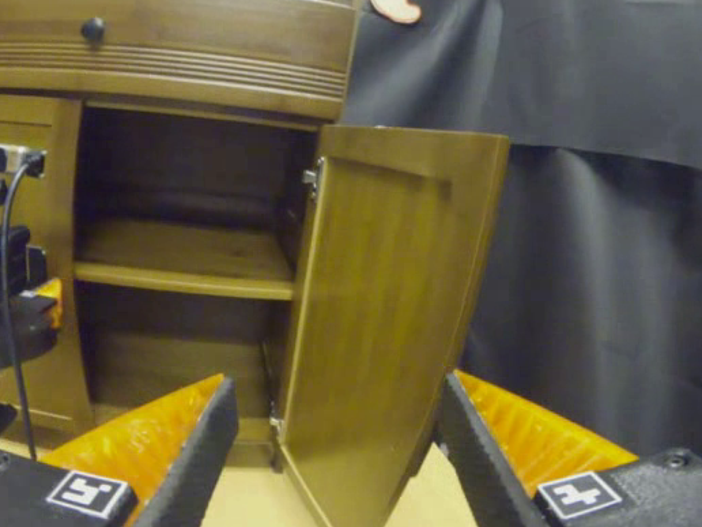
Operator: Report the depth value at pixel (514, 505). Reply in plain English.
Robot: The camera is 77 millimeters from pixel (514, 505).
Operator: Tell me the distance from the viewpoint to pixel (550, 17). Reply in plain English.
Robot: 869 millimeters.
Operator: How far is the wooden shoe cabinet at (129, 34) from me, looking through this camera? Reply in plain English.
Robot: The depth is 353 millimeters.
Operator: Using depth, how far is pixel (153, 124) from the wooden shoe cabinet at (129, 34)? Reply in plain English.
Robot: Best guess: 408 millimeters.
